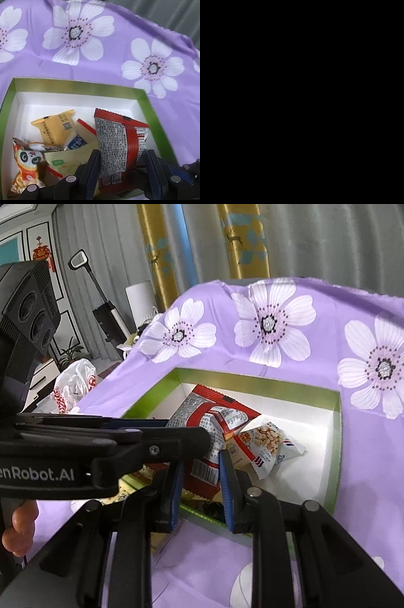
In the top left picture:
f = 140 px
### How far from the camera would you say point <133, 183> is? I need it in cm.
~10.3 centimeters.

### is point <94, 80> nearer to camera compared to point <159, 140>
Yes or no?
No.

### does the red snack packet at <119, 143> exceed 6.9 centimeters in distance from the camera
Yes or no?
Yes.

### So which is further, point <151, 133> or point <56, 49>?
Point <56, 49>.

